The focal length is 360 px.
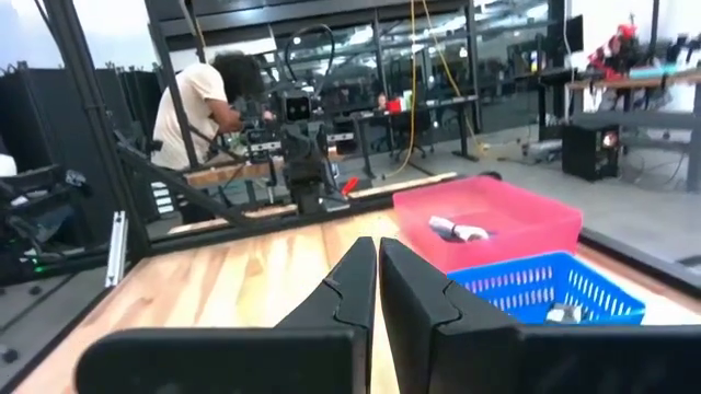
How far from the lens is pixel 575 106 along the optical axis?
3554mm

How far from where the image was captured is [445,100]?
471.4cm

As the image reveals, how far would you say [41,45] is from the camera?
3.114 metres

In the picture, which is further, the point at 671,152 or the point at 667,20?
the point at 667,20

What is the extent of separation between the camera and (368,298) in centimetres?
6.8

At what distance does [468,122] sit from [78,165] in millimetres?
4406

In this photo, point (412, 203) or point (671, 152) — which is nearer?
point (412, 203)

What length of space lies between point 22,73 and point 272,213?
10.752 feet

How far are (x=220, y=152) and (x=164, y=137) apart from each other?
0.299 m

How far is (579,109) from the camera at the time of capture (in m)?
3.548

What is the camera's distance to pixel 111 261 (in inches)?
25.67

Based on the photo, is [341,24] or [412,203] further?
[341,24]

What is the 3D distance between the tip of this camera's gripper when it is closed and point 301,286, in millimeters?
431

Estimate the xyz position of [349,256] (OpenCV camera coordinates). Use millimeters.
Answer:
(0, 16, 91)

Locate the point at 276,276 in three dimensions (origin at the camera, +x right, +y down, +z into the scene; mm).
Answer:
(-113, 129, 561)

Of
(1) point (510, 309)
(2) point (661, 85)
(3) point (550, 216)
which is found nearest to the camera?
(1) point (510, 309)

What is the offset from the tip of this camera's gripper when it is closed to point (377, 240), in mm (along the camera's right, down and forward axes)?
(40, 62, 520)

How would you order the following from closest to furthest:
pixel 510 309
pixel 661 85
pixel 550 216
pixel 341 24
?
pixel 510 309, pixel 550 216, pixel 661 85, pixel 341 24

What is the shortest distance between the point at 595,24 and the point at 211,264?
440.0 centimetres

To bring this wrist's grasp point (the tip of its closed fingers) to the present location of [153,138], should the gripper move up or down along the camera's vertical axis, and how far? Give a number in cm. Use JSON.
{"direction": "up", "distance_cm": 32.3}

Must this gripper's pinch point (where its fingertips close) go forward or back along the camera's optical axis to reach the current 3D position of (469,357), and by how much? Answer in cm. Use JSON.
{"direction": "back", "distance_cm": 6.0}

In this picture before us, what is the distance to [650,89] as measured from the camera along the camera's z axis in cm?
307.9

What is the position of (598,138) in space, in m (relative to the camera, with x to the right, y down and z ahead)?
(2.132, -0.476, 3.017)

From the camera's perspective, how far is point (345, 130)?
637 millimetres

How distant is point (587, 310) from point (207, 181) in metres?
1.641

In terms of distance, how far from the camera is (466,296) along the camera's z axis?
0.069 metres

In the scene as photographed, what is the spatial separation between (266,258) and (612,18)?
14.328 feet
